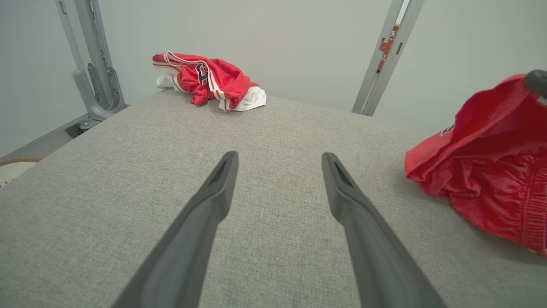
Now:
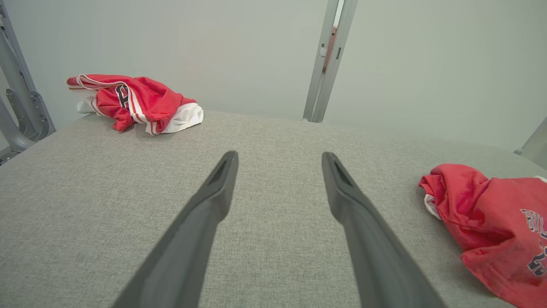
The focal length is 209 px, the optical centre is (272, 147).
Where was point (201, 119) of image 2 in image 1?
[264, 102]
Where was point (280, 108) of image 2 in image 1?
[329, 101]
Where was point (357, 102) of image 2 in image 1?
[412, 101]
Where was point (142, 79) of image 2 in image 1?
[217, 61]
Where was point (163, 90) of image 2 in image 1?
[236, 72]
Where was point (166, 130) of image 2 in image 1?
[237, 108]
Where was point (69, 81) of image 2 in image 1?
[155, 57]
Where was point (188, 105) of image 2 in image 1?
[254, 88]
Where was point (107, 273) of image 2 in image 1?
hidden
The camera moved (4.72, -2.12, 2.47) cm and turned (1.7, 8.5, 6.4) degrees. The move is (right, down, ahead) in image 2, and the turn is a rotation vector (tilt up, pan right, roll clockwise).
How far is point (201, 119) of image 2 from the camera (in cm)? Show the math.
In image 1: (264, 102)
Lens distortion: small
Without the rotation = (264, 102) rotated by (-1.7, -8.5, -6.4) degrees = (228, 111)
Shift in x = 228 - 201 = 27 px
Pixels from centre = 228 - 272 = -44 px
Depth = (focal length · move right - pixels from centre · move ahead) / shift = (209 · 4.72 - (-44) · 2.47) / 27 = (986.48 - (-108.68)) / 27 = 1095.16 / 27 = 40.6 cm
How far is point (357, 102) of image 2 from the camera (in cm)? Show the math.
In image 1: (412, 101)
Lens distortion: small
Without the rotation = (412, 101) rotated by (-1.7, -8.5, -6.4) degrees = (365, 98)
Shift in x = 365 - 357 = 8 px, too small to triangulate
Estimated depth ≈ 74.5 cm
